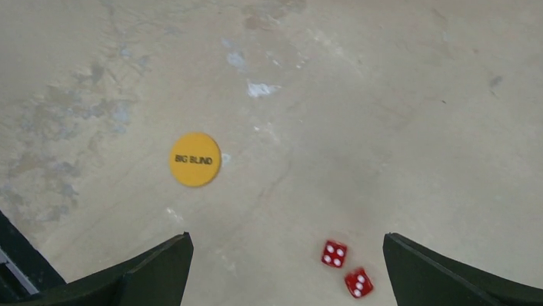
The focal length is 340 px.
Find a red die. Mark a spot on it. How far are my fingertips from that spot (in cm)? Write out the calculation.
Where the fingertips would meet: pixel (287, 238), depth: about 14.6 cm
Red die: pixel (333, 257), depth: about 25.4 cm
Forward = object depth - fingertip depth = 25.4 - 14.6 = 10.8 cm
Right of the fingertips: about 3.3 cm
Down from the fingertips: about 4.2 cm
Straight-line distance = sqrt(forward^2 + right^2 + down^2) = sqrt(10.8^2 + 3.3^2 + 4.2^2) = 12.0 cm
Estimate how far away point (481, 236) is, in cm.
25.4
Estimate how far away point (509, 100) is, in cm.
26.0
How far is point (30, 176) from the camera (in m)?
0.323
